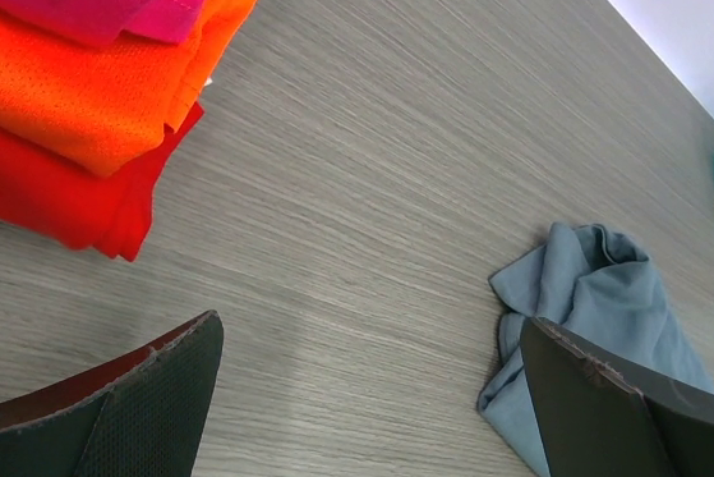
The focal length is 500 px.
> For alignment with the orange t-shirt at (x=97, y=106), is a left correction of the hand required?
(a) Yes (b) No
(a)
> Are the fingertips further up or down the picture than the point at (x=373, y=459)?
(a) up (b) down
(a)
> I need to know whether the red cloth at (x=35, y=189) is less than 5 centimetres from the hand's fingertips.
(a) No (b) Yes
(a)
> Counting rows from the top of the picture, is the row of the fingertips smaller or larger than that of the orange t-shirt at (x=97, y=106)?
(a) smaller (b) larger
(b)
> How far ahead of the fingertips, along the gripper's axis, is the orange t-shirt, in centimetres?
2.5 centimetres
